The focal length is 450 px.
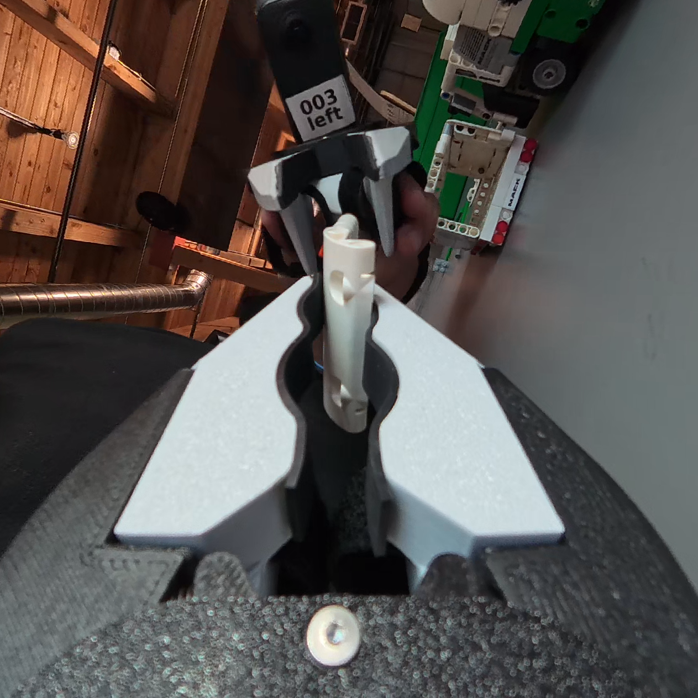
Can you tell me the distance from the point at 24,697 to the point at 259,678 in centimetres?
2.4

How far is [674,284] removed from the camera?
0.12m

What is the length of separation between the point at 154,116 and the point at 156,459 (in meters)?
4.93

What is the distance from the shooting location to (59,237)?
300.7 cm

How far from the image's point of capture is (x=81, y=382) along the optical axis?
0.999 ft

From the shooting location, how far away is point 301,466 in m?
0.07

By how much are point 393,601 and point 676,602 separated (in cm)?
3.6

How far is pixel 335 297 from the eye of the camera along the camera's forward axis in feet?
0.39

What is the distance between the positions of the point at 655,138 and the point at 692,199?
43mm

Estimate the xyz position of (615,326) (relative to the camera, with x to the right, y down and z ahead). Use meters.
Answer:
(0.081, -0.007, 0.136)

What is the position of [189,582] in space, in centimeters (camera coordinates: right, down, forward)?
(-2.2, 3.2, 6.2)

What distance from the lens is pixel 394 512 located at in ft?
0.23

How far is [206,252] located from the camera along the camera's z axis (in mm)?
4607

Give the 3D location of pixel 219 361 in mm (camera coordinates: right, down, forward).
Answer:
(-29, 2, 97)

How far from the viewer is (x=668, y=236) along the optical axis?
12.3cm

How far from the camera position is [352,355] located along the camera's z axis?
0.12 metres
